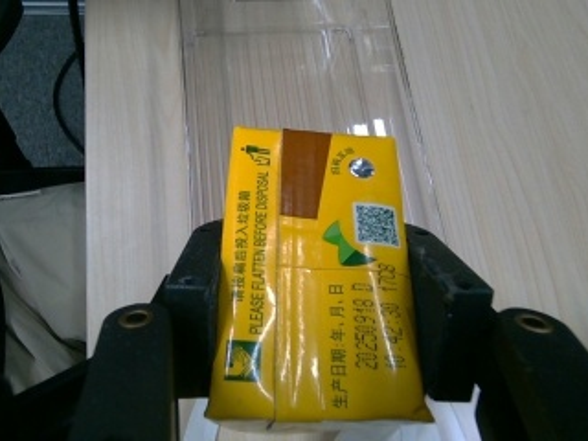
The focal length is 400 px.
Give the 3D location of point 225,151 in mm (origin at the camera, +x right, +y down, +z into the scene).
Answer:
(-58, -57, 330)

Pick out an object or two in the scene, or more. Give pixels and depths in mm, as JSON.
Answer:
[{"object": "yellow carton", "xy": [313, 283], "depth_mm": 81}]

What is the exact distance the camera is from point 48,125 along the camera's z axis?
953 millimetres

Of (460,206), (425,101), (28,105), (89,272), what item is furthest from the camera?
(28,105)

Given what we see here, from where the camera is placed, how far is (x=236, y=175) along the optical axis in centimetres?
9.0

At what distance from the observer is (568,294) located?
336 millimetres

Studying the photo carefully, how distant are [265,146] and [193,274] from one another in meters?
0.04

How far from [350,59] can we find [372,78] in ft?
0.09

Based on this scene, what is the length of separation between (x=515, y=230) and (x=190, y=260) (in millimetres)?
338

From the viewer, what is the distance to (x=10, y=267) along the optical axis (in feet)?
1.18

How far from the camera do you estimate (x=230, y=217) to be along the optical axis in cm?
8.6

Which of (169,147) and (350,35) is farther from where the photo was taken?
(350,35)

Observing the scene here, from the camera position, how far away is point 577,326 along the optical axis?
0.33 metres

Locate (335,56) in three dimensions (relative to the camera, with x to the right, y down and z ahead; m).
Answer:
(0.038, -0.153, 0.373)

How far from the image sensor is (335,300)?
8.0 cm

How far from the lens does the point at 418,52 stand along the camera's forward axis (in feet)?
1.27

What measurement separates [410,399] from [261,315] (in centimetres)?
3.1

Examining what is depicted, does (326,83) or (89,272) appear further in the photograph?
(326,83)
